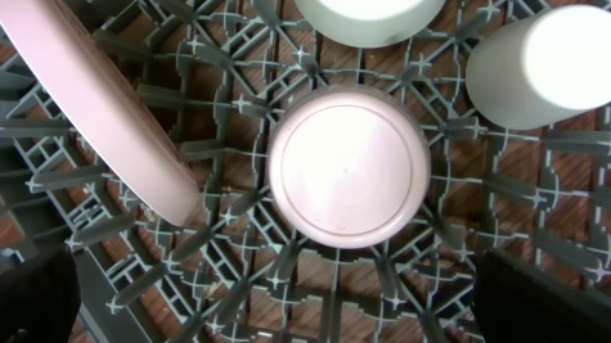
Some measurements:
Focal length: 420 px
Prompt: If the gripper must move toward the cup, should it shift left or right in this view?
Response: right

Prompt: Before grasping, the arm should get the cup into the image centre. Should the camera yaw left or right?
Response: right

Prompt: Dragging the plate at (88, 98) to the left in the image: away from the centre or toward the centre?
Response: away from the centre

